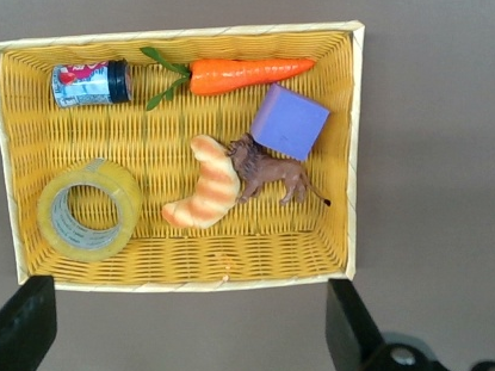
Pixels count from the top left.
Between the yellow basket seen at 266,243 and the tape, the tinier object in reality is the tape.
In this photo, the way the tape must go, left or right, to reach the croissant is right.
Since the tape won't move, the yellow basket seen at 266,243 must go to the left in the image to meet it.
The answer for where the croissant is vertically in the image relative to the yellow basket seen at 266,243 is up.
